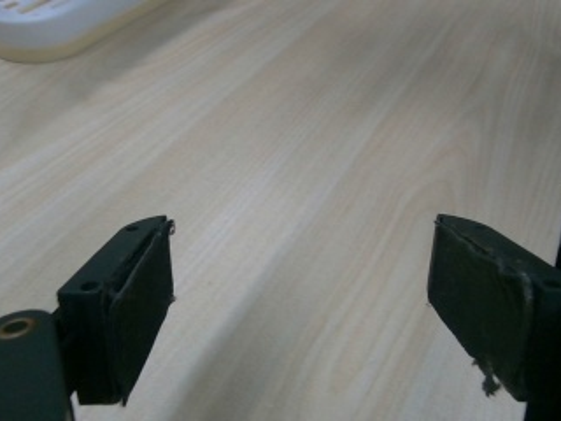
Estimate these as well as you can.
Q: Estimate, in the real 3D scene, the distance from pixel (183, 371) to pixel (542, 27). Use a full sentence.
A: Measured in 3D, the distance from pixel (183, 371) to pixel (542, 27) is 383 millimetres.
Q: What's the distance from my viewpoint to pixel (221, 213)? Tell me briefly.
A: The camera is separated from pixel (221, 213) by 176 millimetres.
Q: Along the viewing direction, how far away is pixel (100, 353)? Use a full sentence.
A: From where the picture was taken, pixel (100, 353) is about 64 millimetres away.
Q: How much extra distance from the camera does pixel (156, 190) have compared with pixel (183, 371)? Use a full sentence.
A: Subtracting the depth of pixel (183, 371) from that of pixel (156, 190) gives 41 millimetres.
Q: Which is closer to where the photo was taken from, pixel (270, 146) or pixel (302, 313)? Use a full sentence.
A: From the camera's viewpoint, the closer of pixel (270, 146) and pixel (302, 313) is pixel (302, 313).
Q: Find the depth of pixel (542, 27). Use a full sentence.
A: As far as I can tell, pixel (542, 27) is 324 millimetres from the camera.
